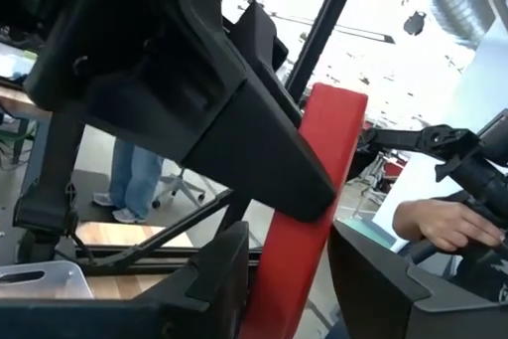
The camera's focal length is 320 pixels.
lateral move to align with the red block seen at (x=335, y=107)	right by 13 millimeters
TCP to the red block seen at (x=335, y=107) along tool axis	11 millimeters
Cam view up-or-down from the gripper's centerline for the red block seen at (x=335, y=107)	up
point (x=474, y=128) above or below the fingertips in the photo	above
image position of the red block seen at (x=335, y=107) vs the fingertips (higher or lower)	higher
